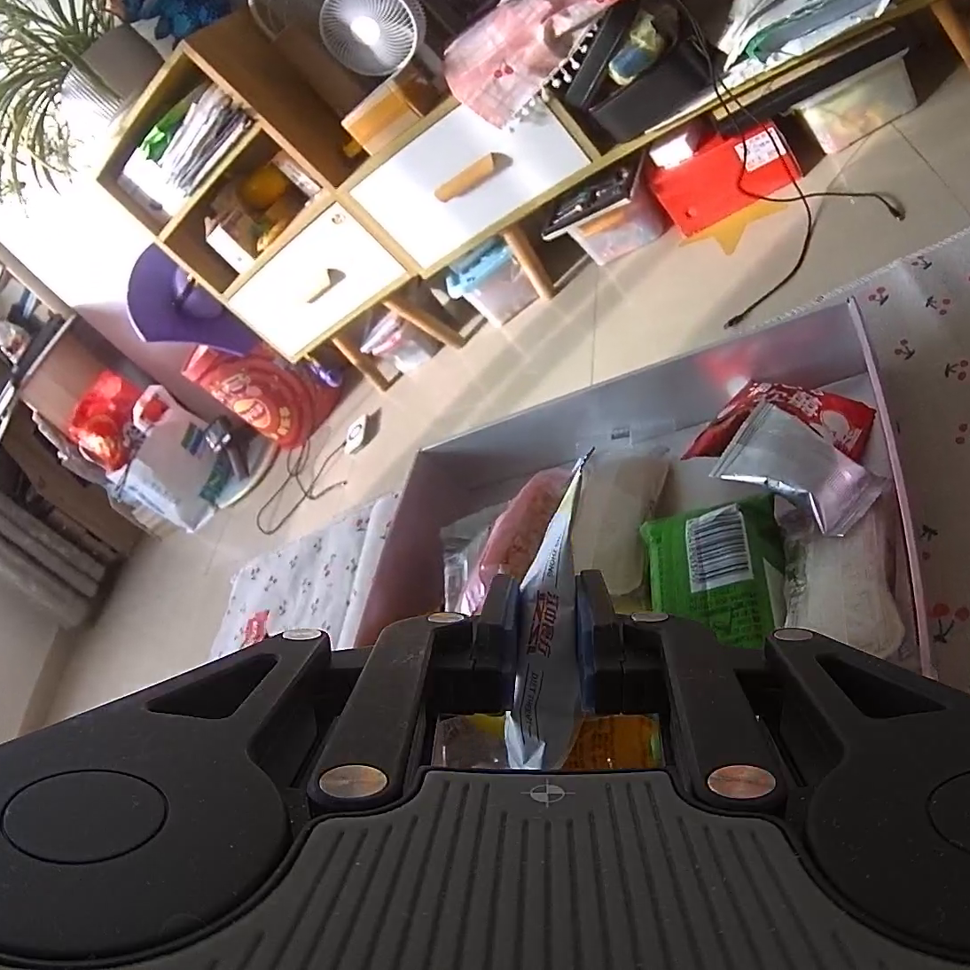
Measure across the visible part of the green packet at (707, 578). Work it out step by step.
Actual size ≈ 4.7 cm
Edges: (650, 588), (786, 566)
Apparent size = √((786 − 650)² + (588 − 566)²) = 138 px
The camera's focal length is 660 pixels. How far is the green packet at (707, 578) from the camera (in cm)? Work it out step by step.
Depth = focal length × actual size / apparent size = 660 × 4.7 / 138 = 22.5 cm
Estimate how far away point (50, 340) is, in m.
1.566
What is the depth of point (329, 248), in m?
1.113
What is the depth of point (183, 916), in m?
0.035
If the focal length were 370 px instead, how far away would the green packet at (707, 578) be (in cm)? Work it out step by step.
Depth = focal length × actual size / apparent size = 370 × 4.7 / 138 = 12.6 cm
